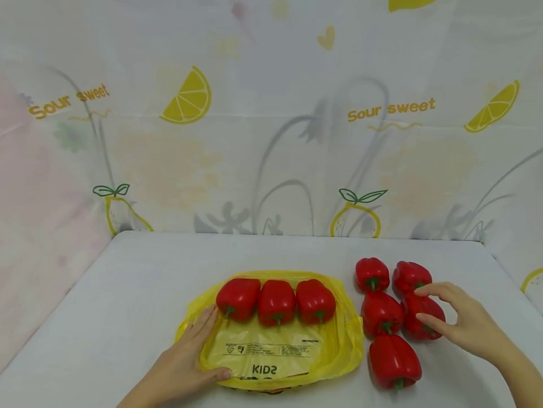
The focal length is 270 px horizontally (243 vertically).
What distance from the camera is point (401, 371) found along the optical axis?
0.37 metres

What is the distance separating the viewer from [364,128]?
1.698 feet

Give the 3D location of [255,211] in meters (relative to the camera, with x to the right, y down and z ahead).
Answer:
(-0.037, 0.019, 0.663)

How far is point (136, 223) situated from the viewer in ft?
2.37

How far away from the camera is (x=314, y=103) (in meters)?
0.49

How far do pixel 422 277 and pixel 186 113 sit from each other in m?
0.58

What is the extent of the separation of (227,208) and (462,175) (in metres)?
0.56

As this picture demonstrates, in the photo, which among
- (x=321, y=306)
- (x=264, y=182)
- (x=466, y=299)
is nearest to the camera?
(x=466, y=299)

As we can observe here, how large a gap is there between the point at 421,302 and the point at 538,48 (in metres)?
0.52

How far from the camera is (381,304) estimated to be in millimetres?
470

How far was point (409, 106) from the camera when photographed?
470 mm

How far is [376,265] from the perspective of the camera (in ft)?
1.78

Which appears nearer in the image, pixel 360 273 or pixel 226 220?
pixel 360 273

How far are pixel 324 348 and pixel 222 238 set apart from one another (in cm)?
36.3

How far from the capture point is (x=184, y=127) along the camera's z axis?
1.768 ft

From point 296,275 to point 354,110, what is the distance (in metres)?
0.38

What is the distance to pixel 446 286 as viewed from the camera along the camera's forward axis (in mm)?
389

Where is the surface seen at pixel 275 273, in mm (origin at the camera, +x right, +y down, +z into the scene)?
(10, 155, 542)

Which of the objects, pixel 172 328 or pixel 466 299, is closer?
pixel 466 299

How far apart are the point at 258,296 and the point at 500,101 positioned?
614mm

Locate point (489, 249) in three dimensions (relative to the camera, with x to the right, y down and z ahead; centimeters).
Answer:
(56.0, 13.0, 62.3)

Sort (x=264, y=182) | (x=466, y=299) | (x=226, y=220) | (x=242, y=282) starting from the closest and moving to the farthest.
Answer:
(x=466, y=299) < (x=242, y=282) < (x=264, y=182) < (x=226, y=220)
